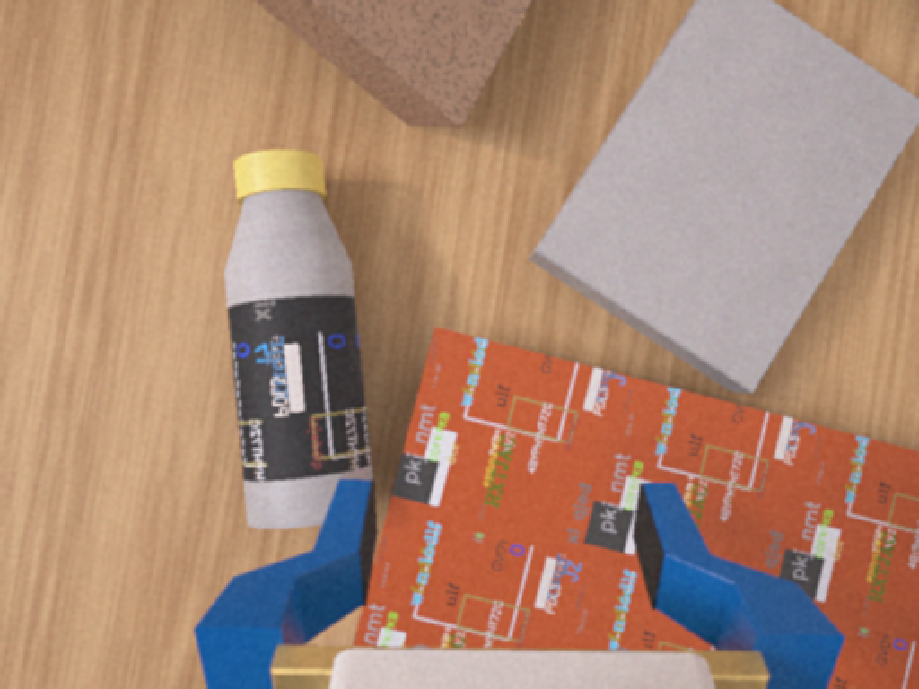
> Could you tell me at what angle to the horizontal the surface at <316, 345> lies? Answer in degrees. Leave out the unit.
26
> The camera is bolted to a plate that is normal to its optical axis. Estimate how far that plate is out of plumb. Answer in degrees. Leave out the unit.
86
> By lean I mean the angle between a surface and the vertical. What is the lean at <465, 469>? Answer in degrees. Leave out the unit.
90
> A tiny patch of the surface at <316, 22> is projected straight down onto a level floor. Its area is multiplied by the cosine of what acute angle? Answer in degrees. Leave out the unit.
90
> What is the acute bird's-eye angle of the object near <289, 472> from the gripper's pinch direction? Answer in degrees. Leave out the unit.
84
